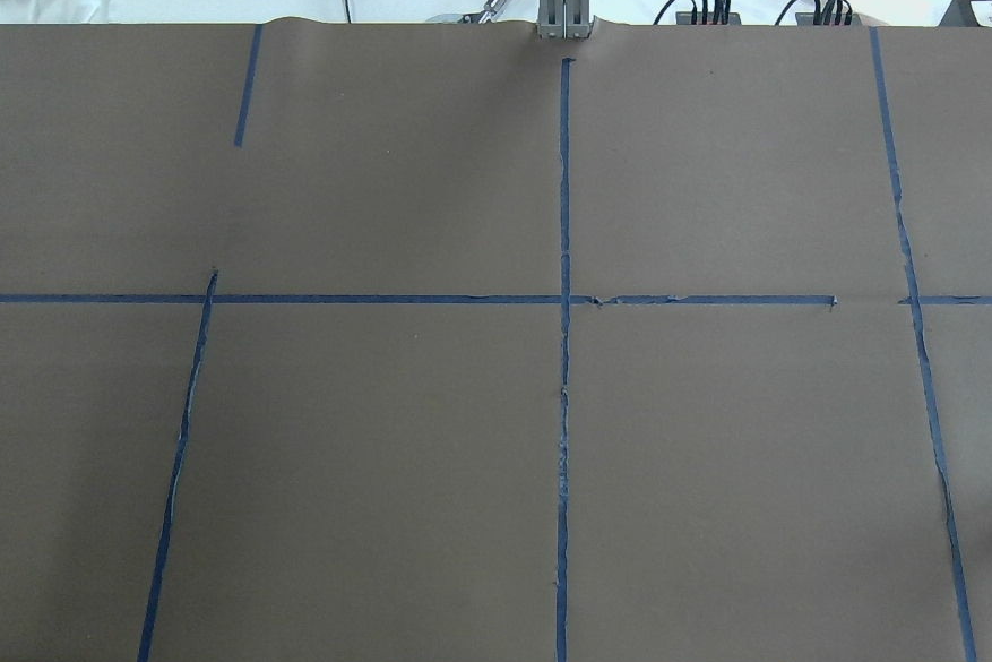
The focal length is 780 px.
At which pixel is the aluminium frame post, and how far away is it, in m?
(561, 13), 0.989 m
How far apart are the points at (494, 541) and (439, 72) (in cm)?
61.4
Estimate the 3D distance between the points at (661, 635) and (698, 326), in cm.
34.0
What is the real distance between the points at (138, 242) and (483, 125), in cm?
43.4
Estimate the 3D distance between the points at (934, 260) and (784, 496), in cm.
34.9
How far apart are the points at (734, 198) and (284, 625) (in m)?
0.69
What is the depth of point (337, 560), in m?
0.79
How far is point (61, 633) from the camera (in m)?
0.76
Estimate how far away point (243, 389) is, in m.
0.86
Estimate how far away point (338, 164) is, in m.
0.96
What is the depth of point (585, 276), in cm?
91.1
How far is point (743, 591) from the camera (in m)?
0.79
